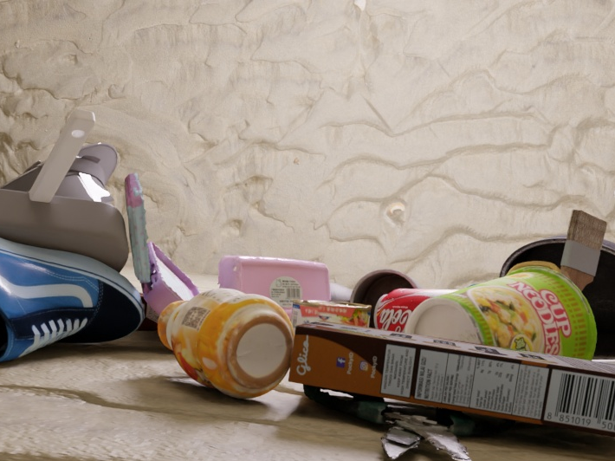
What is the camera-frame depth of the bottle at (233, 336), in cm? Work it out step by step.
Edge pixels: (157, 332), (293, 332)
Actual size across the view ≈ 8.6 cm
Size in pixels = 293 − 157 = 136 px
Focal length ≈ 790 px
Distance from the camera = focal length × actual size ÷ size in pixels = 790 × 8.6 ÷ 136 = 50.0 cm
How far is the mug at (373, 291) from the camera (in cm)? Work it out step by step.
Edge pixels: (332, 301), (411, 278)
Actual size across the view ≈ 10.0 cm
Size in pixels = √((411 − 332)² + (301 − 278)²) = 82 px
Distance from the camera = focal length × actual size ÷ size in pixels = 790 × 10.0 ÷ 82 = 96.3 cm
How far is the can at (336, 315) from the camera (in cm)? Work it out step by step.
Edge pixels: (291, 313), (370, 314)
Actual size across the view ≈ 8.7 cm
Size in pixels = √((370 − 291)² + (314 − 313)²) = 79 px
Distance from the camera = focal length × actual size ÷ size in pixels = 790 × 8.7 ÷ 79 = 87.0 cm
